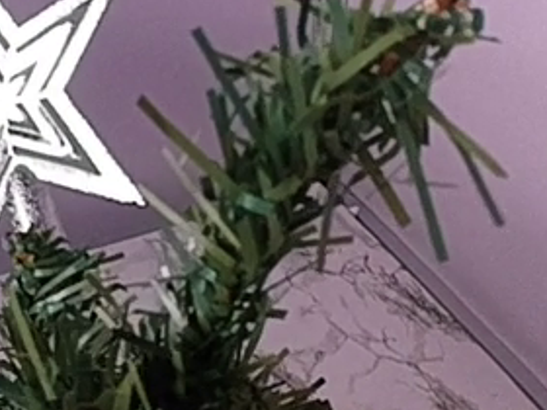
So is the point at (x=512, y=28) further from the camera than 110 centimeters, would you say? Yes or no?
No.

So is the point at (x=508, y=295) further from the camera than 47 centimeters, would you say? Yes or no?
Yes.

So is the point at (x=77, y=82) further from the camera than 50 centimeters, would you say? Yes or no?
Yes.

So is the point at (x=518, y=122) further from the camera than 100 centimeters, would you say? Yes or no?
No.

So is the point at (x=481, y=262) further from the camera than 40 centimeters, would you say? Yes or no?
Yes.

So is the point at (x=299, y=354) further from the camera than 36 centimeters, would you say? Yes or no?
Yes.

